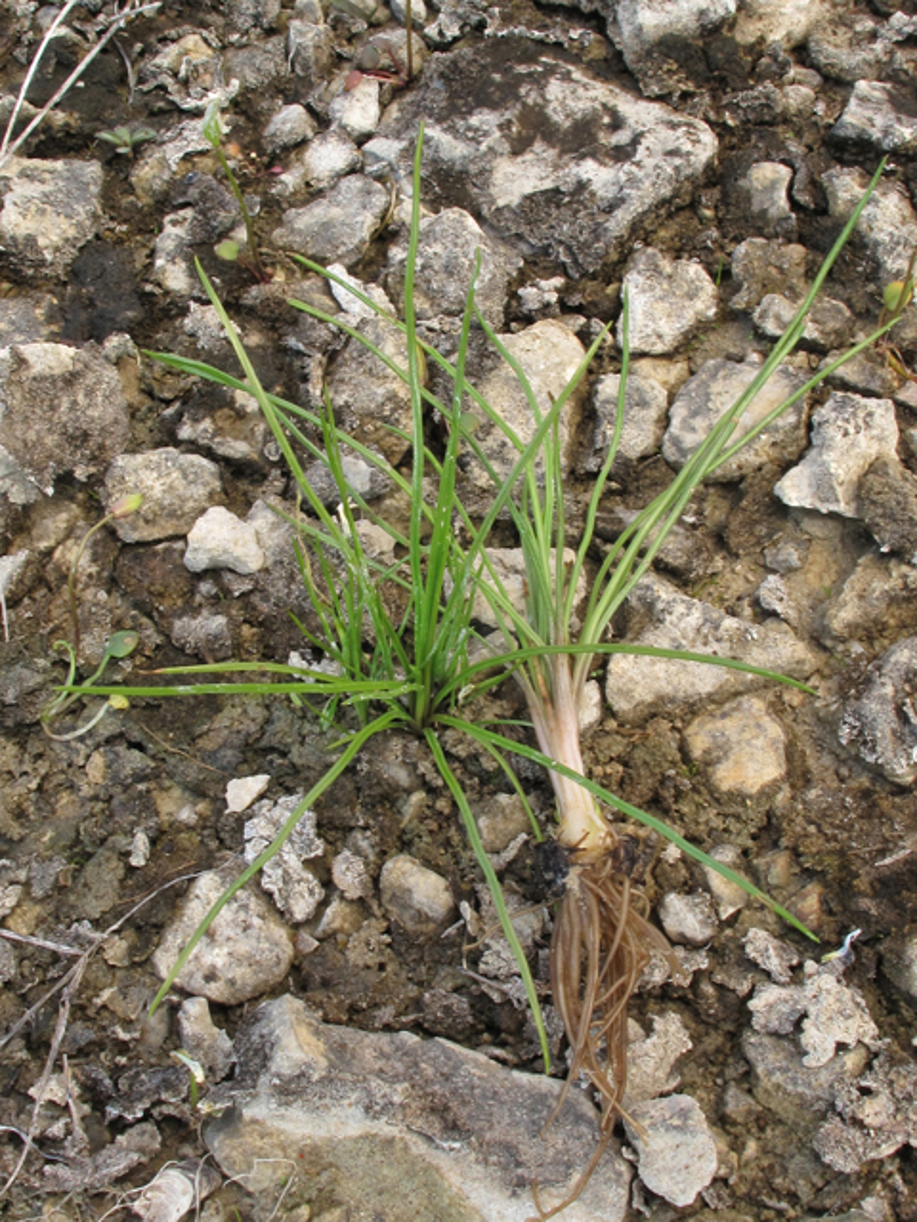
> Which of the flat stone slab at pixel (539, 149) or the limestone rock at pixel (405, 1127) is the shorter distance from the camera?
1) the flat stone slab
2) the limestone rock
2)
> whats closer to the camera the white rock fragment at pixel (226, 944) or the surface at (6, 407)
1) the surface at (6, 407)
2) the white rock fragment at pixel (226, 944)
2)
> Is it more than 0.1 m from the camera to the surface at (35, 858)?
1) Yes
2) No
1)
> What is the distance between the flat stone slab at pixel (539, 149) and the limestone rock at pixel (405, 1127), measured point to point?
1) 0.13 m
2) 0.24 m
2)
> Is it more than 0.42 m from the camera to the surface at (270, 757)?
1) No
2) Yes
1)
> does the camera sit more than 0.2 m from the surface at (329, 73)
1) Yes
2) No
1)
